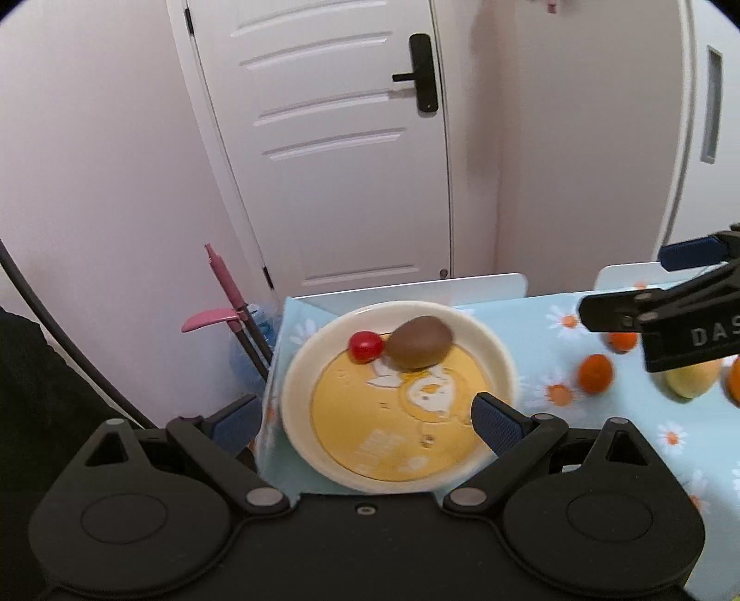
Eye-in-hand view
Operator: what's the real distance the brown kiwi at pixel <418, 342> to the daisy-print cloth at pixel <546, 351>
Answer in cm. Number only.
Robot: 14
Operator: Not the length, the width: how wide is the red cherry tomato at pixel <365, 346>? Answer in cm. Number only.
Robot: 3
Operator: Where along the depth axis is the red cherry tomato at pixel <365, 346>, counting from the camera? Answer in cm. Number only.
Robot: 33
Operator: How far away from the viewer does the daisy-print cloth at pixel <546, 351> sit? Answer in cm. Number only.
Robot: 33
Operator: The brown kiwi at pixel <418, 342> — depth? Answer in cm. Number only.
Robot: 31
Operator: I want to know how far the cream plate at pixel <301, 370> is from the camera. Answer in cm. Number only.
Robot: 32
